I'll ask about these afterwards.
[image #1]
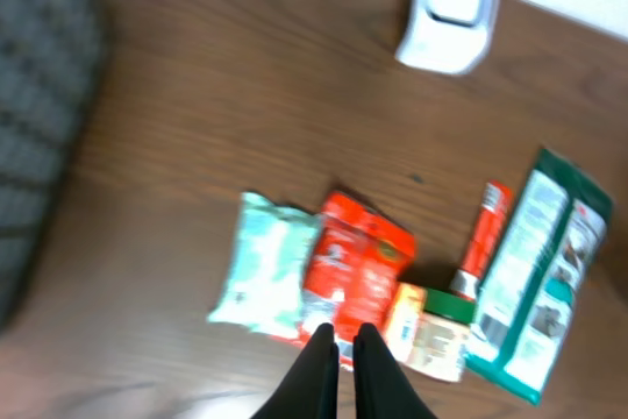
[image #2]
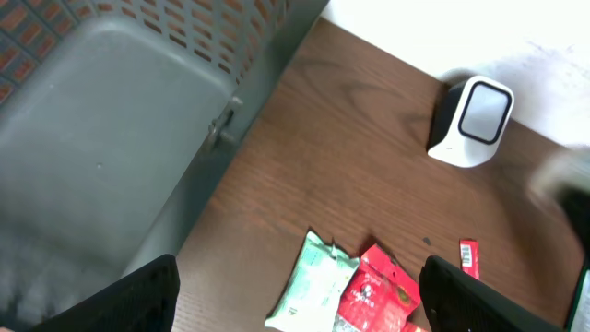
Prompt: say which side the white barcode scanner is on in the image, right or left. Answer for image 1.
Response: right

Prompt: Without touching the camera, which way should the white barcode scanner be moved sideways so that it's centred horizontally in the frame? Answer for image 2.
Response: left

